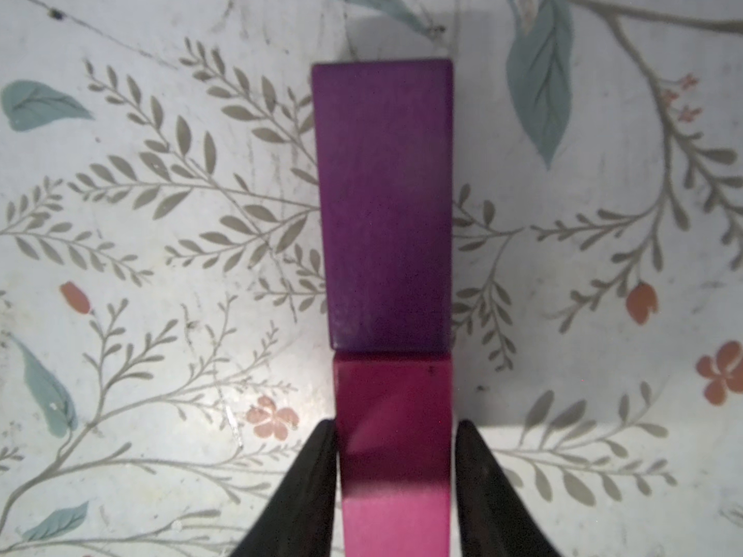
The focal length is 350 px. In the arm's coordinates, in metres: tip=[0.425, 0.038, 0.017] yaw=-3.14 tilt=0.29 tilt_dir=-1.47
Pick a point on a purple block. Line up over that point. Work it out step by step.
Purple block: pixel (384, 208)
Going straight down, the gripper lands at: (401, 441)
Error right in the image ≈ -0.004 m
Error up in the image ≈ 0.060 m
Image right, in the arm's axes = (cos(yaw), sin(yaw)) = (cos(-3.14), sin(-3.14)) = (-1.000, -0.002)
Image up, in the arm's axes = (-sin(yaw), cos(yaw)) = (0.002, -1.000)
Move = error right · image right + error up · image up = -0.004 · (-1.000, -0.002) + 0.060 · (0.002, -1.000) = (0.004, -0.060) m
New position = tip + move = (0.425, 0.038) + (0.004, -0.060) = (0.429, -0.022) m
Distance to move = √(0.004² + (-0.060)²) = 0.060 m
Already lined up (within 0.02 m)? 0.060 ≥ 0.02, so no
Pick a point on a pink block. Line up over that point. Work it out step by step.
Pink block: pixel (395, 394)
Going straight down, the gripper lands at: (401, 441)
Error right in the image ≈ -0.001 m
Error up in the image ≈ 0.019 m
Image right, in the arm's axes = (cos(yaw), sin(yaw)) = (cos(-3.14), sin(-3.14)) = (-1.000, -0.002)
Image up, in the arm's axes = (-sin(yaw), cos(yaw)) = (0.002, -1.000)
Move = error right · image right + error up · image up = -0.001 · (-1.000, -0.002) + 0.019 · (0.002, -1.000) = (0.001, -0.019) m
New position = tip + move = (0.425, 0.038) + (0.001, -0.019) = (0.426, 0.019) m
Distance to move = √(0.001² + (-0.019)²) = 0.019 m
Already lined up (within 0.02 m)? 0.019 < 0.02, so yes
